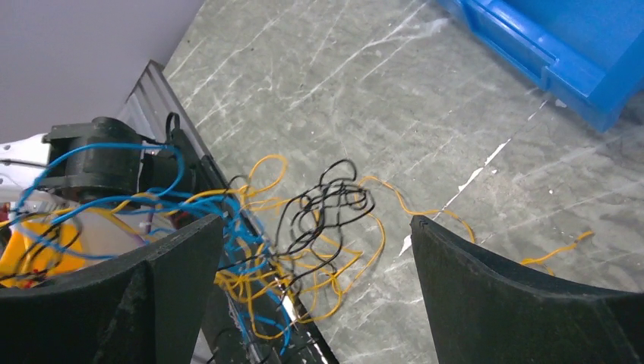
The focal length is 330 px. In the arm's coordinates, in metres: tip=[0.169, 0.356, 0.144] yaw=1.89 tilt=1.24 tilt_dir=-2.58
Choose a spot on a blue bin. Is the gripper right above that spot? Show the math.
Blue bin: pixel (598, 26)
Spot straight below the gripper: (420, 245)
Gap right in the image ≈ 0.133 m
Gap up in the image ≈ 0.131 m
Image right, in the arm's axes = (cos(yaw), sin(yaw)) = (cos(1.89), sin(1.89)) = (-0.314, 0.949)
Image up, in the arm's axes = (-sin(yaw), cos(yaw)) = (-0.949, -0.314)
Move = gap right × image right + gap up × image up = 0.133 × (-0.314, 0.949) + 0.131 × (-0.949, -0.314) = (-0.166, 0.085) m
Goal = tip + move = (0.169, 0.356) + (-0.166, 0.085) = (0.003, 0.441) m
Distance to move = √((-0.166)² + 0.085²) = 0.186 m
Lined up (within 0.02 m)? 0.186 ≥ 0.02, so no
